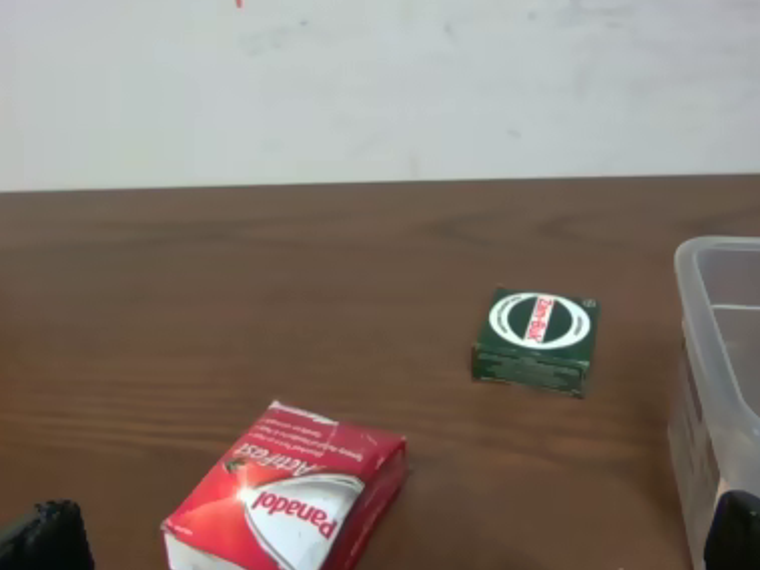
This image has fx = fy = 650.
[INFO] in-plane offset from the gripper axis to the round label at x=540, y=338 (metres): right 0.086, down 0.104
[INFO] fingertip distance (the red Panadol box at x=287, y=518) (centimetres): 17.2
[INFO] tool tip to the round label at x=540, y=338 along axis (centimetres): 24.0
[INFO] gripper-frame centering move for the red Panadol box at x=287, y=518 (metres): left 0.037, down 0.118
